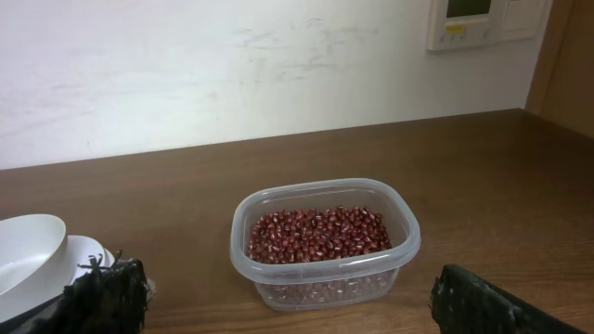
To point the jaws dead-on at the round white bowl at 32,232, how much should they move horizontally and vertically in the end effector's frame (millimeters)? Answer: left by 259; down by 109
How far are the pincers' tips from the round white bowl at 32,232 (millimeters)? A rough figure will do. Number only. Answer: 327
